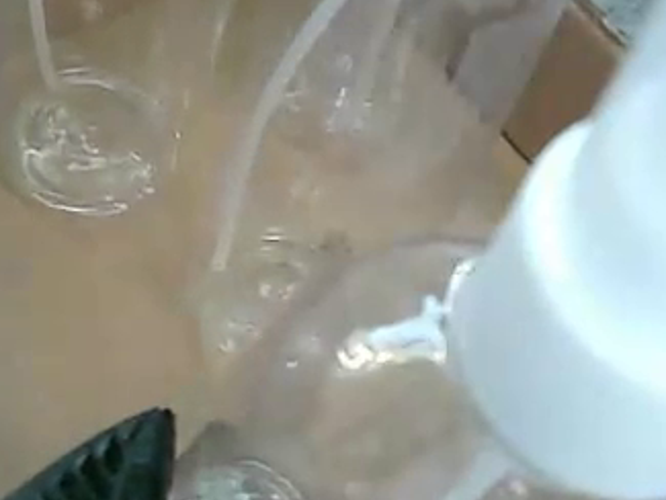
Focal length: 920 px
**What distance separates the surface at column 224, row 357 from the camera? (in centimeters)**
18.6

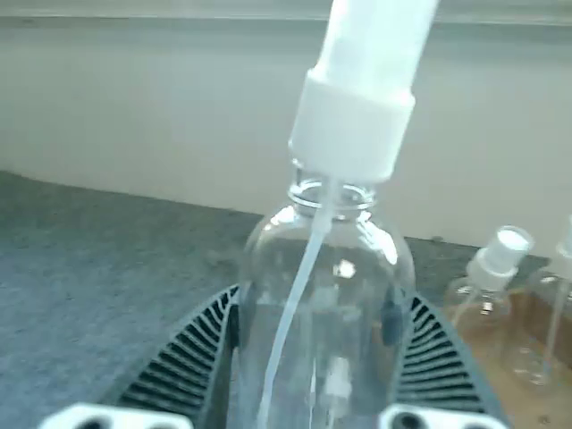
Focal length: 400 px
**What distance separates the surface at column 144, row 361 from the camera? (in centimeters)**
8.6

